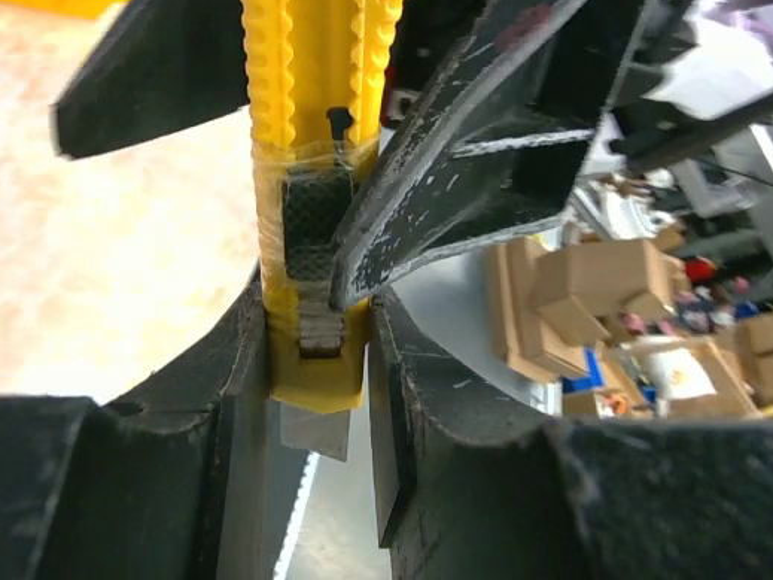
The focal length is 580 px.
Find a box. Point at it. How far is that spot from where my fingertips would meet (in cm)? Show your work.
Where the fingertips would meet: pixel (321, 298), depth ≈ 14.9 cm
Box: pixel (586, 282), depth ≈ 82.8 cm
Ahead = object depth - fingertip depth = 82.8 - 14.9 = 67.9 cm
Right of the fingertips ≈ 38.3 cm
Down from the fingertips ≈ 6.6 cm
Straight-line distance = √(ahead² + right² + down²) = √(67.9² + 38.3² + 6.6²) = 78.2 cm
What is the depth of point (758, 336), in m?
3.762
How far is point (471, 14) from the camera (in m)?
0.161
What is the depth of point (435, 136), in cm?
10.1
